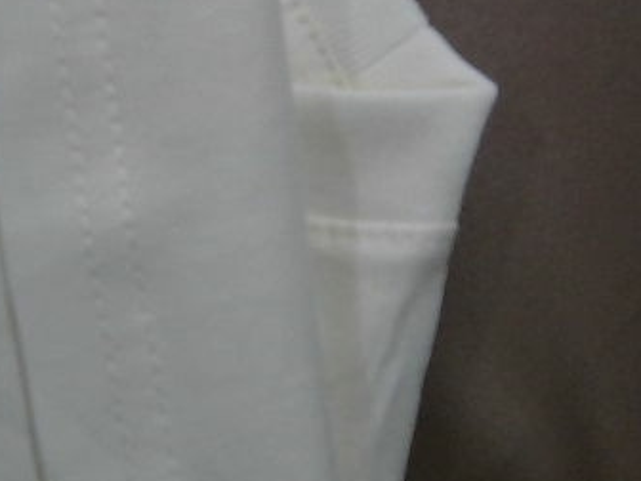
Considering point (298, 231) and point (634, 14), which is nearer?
point (298, 231)

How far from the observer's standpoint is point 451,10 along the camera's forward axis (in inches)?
5.61

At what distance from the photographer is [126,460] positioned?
0.406 feet

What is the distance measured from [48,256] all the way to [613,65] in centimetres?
9.6

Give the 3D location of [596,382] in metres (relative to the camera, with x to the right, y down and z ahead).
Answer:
(0.046, 0.024, 0.149)

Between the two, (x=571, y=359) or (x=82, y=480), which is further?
(x=571, y=359)

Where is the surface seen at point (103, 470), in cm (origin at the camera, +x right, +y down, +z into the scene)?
(-3.1, 3.3, 12.5)

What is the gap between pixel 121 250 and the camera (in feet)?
0.397

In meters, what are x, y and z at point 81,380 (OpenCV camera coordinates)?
(-0.034, 0.020, 0.124)

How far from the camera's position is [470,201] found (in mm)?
144

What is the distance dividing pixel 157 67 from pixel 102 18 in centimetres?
1.0

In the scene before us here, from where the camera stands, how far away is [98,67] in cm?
12.0

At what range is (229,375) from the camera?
0.399 ft

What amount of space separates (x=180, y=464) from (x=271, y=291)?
27mm

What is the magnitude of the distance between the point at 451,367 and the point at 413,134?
0.038 m

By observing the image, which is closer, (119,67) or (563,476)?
(119,67)

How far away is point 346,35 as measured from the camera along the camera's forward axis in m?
0.136

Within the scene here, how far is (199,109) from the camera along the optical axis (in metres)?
0.120

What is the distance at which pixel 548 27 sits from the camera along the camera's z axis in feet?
0.480

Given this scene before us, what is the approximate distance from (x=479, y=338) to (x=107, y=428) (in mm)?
61

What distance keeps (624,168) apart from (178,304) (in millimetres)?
79
